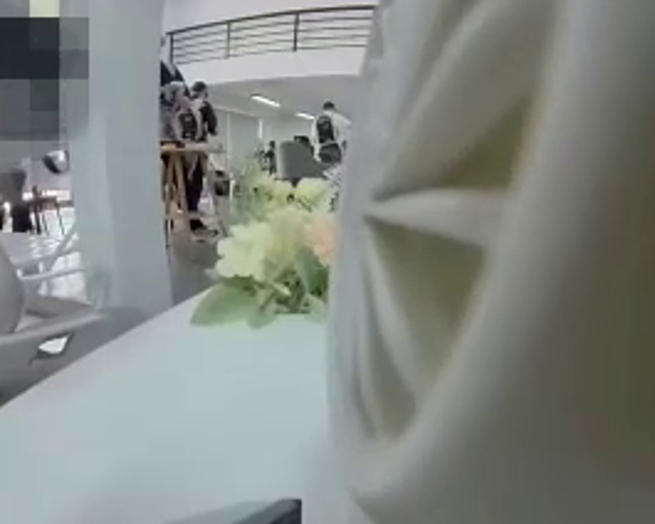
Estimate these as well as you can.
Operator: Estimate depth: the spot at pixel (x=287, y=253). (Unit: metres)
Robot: Around 0.296 m.
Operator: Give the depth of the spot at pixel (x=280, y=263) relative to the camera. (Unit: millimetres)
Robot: I'd say 300 mm.
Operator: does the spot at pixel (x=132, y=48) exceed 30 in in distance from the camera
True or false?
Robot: True.
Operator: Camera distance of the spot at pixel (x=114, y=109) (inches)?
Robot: 47.7 in, roughly.
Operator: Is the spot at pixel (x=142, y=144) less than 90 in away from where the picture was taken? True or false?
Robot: True.
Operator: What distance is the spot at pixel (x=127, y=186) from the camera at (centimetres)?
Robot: About 130.8 cm.
